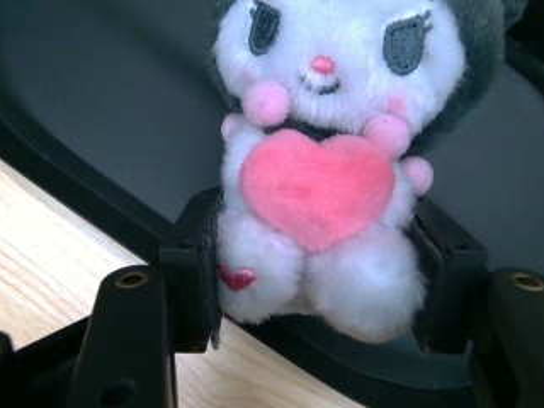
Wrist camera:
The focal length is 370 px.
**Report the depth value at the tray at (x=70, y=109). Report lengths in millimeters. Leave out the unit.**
149

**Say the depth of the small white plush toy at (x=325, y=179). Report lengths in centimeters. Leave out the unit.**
6.3

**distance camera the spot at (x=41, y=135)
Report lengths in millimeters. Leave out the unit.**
149

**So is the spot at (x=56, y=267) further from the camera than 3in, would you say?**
yes

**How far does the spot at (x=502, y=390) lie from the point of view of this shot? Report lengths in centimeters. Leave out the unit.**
6.1

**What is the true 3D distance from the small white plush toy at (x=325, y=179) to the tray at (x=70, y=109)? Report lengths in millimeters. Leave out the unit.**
129

